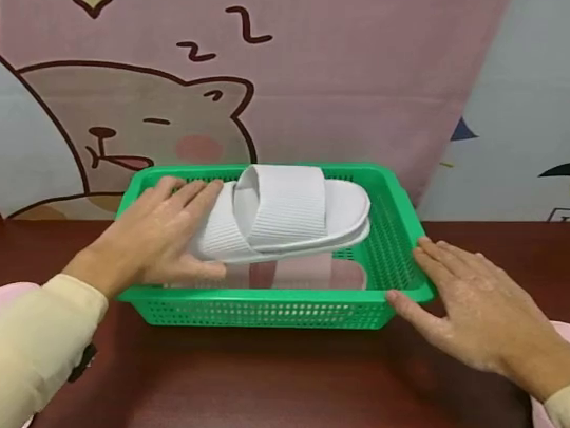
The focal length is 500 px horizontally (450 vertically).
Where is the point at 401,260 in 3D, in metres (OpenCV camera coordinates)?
(0.128, 0.059, 0.587)

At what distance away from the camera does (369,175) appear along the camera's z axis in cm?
68.6

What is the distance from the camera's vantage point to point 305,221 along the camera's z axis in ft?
1.648

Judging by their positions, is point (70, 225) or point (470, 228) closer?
point (70, 225)

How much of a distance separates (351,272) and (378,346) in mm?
96

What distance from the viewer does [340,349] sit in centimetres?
57.9

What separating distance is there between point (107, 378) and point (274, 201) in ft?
0.916

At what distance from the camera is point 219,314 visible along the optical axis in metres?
0.547

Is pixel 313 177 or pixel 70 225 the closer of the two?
pixel 313 177

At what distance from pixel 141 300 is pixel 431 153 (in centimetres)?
42.5

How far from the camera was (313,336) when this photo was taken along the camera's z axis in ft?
1.938

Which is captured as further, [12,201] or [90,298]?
[12,201]

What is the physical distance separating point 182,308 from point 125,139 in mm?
267

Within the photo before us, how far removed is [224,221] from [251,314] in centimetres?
13.2

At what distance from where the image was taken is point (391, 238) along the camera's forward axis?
0.629 meters

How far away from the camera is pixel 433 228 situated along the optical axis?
83.9cm

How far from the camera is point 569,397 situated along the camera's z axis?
0.387 m

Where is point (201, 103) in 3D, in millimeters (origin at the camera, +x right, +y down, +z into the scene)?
(-103, -152, 615)

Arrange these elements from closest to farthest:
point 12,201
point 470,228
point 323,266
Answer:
point 323,266 < point 12,201 < point 470,228

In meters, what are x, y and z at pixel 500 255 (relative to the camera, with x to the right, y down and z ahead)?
(0.315, 0.069, 0.807)

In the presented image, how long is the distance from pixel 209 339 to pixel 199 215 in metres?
0.189

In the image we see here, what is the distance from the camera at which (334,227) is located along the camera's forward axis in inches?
20.16

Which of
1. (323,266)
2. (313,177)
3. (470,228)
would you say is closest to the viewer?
(313,177)
